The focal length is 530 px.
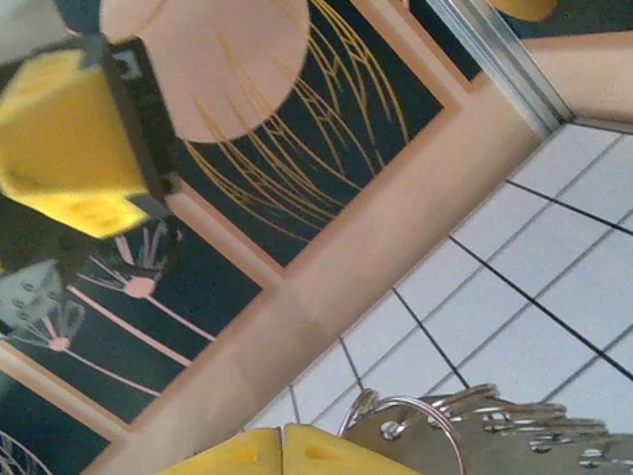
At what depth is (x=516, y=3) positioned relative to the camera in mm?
623

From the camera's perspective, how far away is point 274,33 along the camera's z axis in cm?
67.0

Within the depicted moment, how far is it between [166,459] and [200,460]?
0.851m

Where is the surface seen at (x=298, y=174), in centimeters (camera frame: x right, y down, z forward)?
(-2.5, -8.5, 72.9)

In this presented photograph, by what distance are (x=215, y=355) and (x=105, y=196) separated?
0.690 meters

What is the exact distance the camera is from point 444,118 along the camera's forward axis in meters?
0.738

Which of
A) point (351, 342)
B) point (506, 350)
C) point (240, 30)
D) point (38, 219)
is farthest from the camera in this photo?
point (351, 342)

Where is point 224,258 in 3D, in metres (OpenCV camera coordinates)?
(-0.130, 0.030, 0.746)

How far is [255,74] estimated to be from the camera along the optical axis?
0.681 meters

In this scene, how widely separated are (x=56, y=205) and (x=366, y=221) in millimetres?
655

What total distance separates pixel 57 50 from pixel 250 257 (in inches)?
23.54

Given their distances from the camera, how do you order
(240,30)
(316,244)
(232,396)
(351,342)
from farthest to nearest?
(232,396)
(316,244)
(351,342)
(240,30)

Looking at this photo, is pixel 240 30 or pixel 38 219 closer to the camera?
pixel 38 219

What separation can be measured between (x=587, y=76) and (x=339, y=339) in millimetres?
437

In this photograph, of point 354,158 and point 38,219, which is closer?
point 38,219

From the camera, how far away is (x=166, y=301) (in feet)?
2.461

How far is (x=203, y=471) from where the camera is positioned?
7.1 cm

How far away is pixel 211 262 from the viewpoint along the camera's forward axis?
74.5cm

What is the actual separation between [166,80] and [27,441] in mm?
590

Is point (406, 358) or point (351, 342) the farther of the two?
point (351, 342)

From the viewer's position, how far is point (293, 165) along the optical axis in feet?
2.375

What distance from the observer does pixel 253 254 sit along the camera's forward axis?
751mm

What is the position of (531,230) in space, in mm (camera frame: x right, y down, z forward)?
(234, -8, 606)
